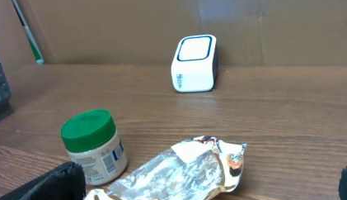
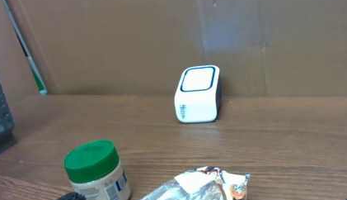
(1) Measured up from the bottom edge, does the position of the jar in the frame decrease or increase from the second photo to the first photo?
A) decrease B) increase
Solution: B
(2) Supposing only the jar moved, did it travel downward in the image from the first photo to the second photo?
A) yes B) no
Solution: A
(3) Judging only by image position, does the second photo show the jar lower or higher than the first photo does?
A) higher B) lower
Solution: B
